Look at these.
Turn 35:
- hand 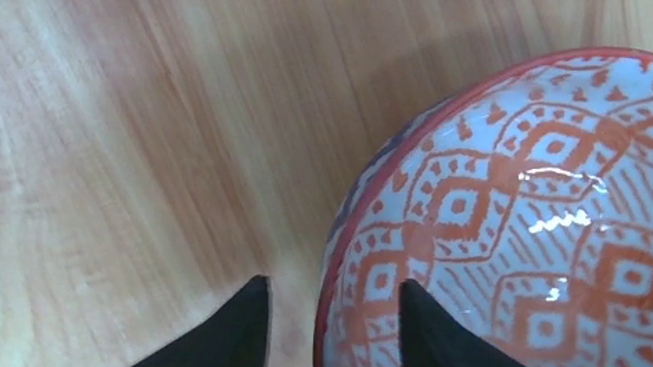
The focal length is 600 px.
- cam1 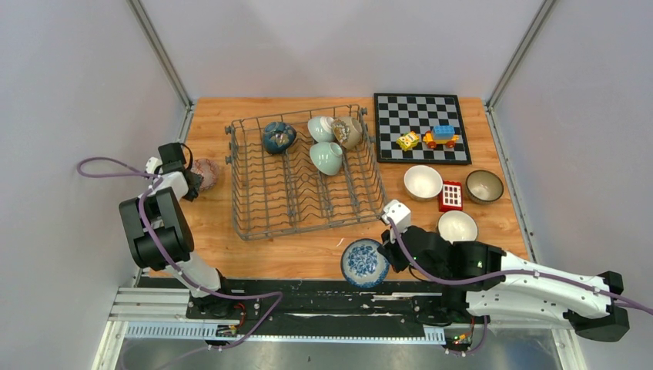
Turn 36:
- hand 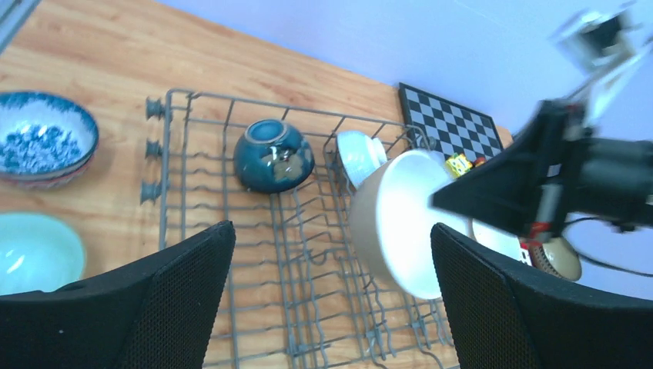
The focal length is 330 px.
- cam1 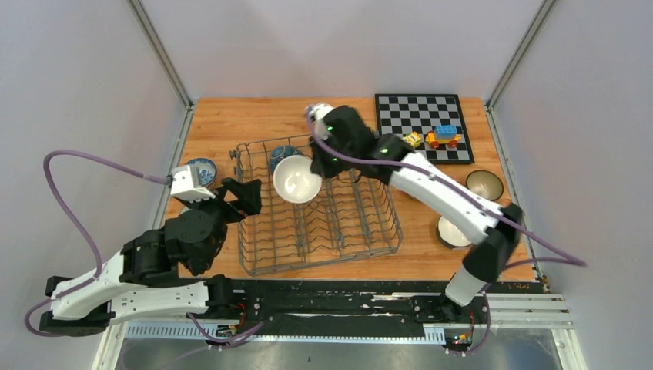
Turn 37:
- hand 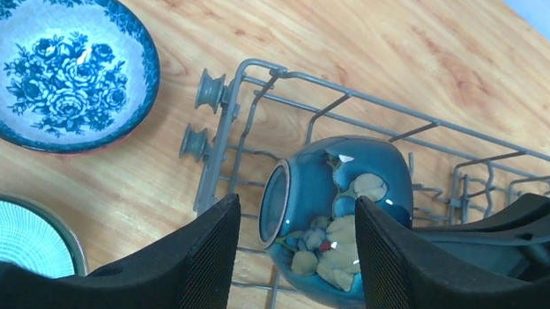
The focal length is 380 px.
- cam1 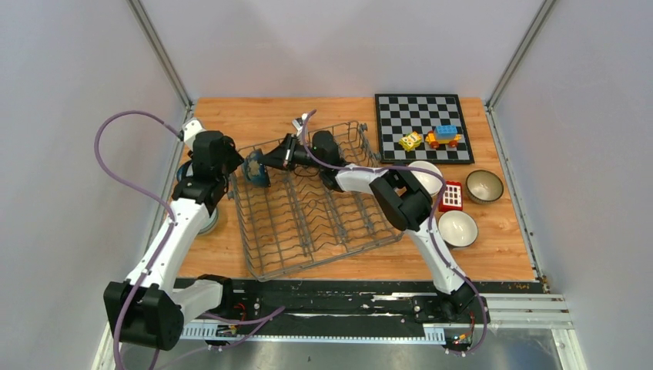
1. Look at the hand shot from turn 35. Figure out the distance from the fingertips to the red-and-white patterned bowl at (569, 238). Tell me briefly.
Estimated at 6.5 centimetres.
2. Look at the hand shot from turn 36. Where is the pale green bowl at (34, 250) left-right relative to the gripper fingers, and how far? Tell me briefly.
Best guess: 30.0 centimetres to the left.
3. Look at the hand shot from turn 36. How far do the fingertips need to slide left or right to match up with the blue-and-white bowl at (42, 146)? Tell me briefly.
Should be 35.6 centimetres to the left.
